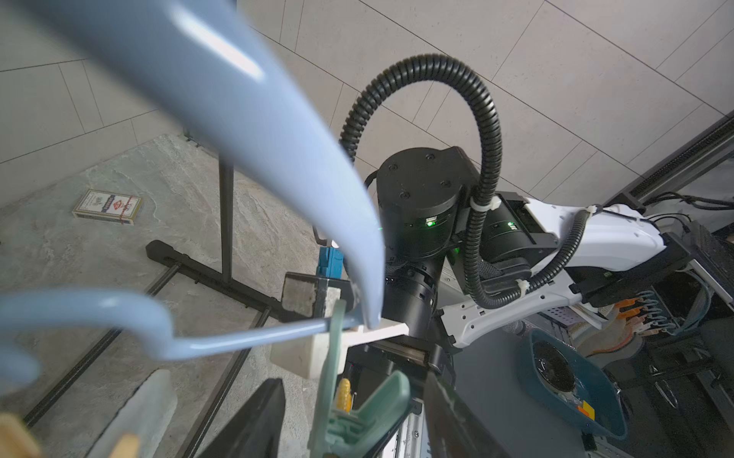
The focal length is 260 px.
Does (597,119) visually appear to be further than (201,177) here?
No

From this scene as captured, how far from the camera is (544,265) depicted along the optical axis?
248mm

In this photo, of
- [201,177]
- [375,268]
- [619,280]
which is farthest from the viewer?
[201,177]

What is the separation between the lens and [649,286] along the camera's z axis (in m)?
0.303

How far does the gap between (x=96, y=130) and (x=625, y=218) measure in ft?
2.994

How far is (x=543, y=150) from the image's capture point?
0.551 m

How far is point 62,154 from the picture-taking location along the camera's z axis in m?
0.500

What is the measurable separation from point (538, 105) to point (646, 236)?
33.8 cm

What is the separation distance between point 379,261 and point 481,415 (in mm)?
653

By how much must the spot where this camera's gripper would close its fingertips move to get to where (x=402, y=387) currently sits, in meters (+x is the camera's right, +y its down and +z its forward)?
(0.017, 0.002, 0.001)

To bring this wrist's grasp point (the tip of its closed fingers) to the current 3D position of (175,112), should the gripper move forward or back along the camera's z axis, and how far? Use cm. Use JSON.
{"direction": "back", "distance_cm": 6.7}

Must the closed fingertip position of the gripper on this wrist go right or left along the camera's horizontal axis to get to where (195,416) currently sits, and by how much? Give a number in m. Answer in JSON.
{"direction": "left", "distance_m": 0.238}

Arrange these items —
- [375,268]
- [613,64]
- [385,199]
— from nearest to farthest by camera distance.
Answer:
1. [375,268]
2. [385,199]
3. [613,64]

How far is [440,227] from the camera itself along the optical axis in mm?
183

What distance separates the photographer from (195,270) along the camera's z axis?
1.597 feet

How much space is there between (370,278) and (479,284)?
0.168m

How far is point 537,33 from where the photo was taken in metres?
0.451

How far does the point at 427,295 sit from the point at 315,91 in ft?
1.896

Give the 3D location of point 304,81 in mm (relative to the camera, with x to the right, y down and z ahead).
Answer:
(-125, -356, 612)

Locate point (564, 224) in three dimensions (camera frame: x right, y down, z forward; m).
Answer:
(0.205, -0.014, 0.253)

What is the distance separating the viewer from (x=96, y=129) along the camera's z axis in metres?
0.537

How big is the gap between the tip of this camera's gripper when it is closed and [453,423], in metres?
0.038

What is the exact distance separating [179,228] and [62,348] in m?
0.251

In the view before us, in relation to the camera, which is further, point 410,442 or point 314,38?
point 314,38

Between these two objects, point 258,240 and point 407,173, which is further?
point 258,240

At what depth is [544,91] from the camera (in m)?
0.494

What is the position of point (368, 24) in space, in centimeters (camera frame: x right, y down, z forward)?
(2.4, -40.8, 51.6)
